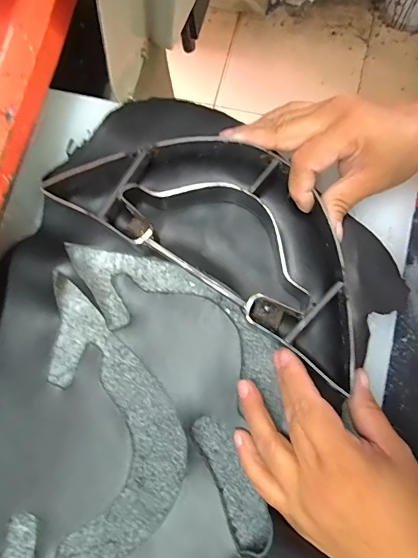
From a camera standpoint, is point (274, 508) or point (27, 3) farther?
point (27, 3)

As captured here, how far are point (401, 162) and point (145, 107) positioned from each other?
0.21 meters

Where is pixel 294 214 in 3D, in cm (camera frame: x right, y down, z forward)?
(6.7, -5.1, 32.4)

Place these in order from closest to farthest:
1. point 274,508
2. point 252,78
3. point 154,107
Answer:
point 274,508
point 154,107
point 252,78

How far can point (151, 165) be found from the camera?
13.24 inches

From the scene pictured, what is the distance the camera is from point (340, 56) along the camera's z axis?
1.56 metres

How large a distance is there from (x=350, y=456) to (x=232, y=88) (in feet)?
4.93

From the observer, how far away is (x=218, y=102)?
152.8 cm

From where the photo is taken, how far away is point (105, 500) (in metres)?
0.30

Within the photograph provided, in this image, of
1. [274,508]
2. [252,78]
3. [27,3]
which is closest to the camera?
[274,508]

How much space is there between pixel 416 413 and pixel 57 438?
0.926ft

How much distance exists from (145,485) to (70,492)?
0.06 metres

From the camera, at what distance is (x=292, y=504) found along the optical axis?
10.41 inches

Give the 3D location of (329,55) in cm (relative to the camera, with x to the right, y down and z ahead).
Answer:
(45.6, -84.2, 155.1)

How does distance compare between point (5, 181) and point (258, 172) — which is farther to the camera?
point (258, 172)

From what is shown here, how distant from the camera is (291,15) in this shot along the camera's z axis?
1.59m

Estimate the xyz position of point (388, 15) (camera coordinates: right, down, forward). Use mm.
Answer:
(670, -983, 1538)

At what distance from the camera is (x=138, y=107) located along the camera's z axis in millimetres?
359

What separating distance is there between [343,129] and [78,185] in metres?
0.21

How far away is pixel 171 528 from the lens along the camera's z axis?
29.2cm

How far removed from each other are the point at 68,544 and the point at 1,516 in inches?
2.10

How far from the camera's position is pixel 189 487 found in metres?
0.30

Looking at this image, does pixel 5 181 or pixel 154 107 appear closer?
pixel 5 181
